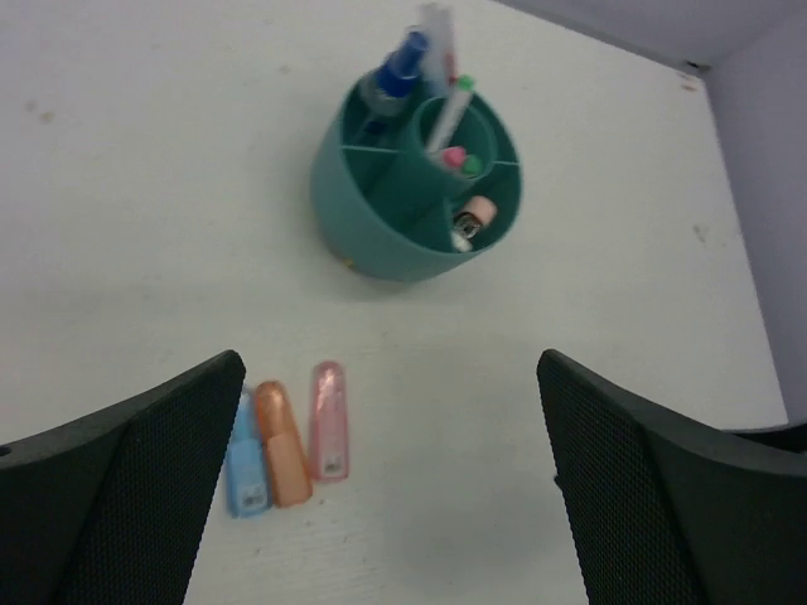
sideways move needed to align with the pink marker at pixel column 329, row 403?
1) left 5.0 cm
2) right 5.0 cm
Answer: 1) left 5.0 cm
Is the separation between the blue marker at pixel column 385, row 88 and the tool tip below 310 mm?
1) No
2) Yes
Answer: 2) Yes
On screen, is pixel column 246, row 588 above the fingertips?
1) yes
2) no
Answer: 2) no
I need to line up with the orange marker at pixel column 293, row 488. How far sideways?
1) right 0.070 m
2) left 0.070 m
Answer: 2) left 0.070 m
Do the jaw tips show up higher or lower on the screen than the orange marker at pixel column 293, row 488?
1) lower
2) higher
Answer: 2) higher
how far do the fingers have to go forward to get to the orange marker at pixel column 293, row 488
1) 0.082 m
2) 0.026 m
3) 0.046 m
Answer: 3) 0.046 m
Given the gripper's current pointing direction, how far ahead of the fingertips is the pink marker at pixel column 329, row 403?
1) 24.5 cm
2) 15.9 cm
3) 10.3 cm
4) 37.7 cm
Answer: 3) 10.3 cm
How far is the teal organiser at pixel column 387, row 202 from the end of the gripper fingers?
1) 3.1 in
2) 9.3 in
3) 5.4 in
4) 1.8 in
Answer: 2) 9.3 in
